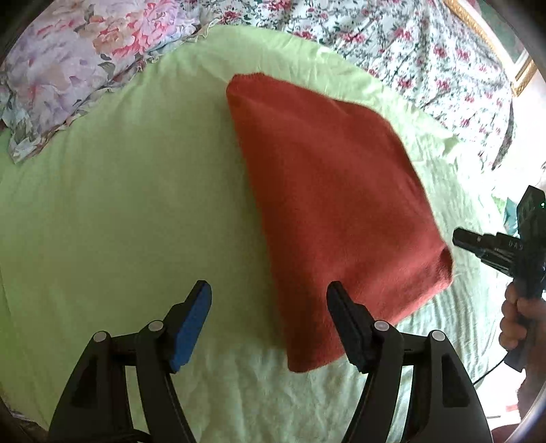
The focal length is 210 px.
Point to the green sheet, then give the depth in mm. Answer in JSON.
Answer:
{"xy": [119, 204], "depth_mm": 162}

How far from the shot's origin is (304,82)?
31.3cm

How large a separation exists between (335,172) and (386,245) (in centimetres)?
8.8

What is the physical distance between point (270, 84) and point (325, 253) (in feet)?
0.75

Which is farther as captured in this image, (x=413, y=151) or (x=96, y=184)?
(x=413, y=151)

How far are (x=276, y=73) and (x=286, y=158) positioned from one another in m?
0.24

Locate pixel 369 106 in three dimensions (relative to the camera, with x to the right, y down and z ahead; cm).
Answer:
(20.7, -25.2, 34.5)

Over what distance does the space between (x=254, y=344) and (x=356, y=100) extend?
17.15 inches

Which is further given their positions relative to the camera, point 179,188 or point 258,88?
point 258,88

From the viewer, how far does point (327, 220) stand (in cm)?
17.3

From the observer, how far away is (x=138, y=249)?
0.15 meters

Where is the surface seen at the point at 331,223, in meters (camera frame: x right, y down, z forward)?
(0.053, -0.005, 0.173)

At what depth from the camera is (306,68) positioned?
1.067 feet

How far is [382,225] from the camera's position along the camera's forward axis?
0.19m

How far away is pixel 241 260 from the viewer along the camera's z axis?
0.584 ft

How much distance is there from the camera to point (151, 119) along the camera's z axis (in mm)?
206

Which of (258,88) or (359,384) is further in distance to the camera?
(258,88)

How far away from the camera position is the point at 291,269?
15.0cm
